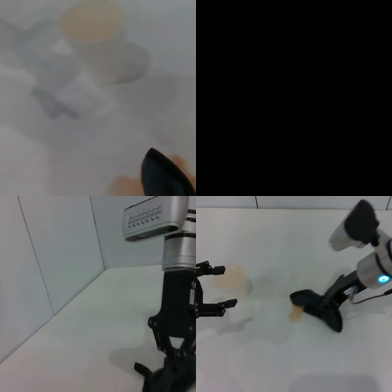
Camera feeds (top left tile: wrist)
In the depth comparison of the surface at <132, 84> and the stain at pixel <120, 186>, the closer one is the stain at pixel <120, 186>.
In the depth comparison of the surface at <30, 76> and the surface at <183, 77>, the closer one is the surface at <183, 77>.
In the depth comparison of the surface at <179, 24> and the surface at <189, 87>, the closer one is the surface at <189, 87>.
